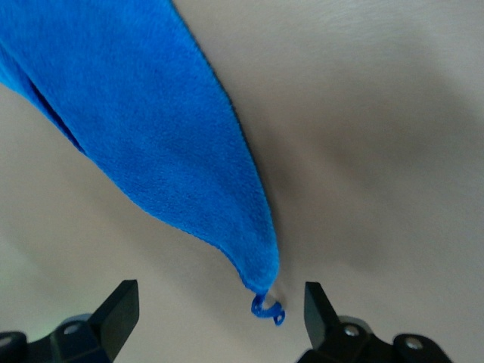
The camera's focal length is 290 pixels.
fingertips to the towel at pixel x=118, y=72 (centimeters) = 14
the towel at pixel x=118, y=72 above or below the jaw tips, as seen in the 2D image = above
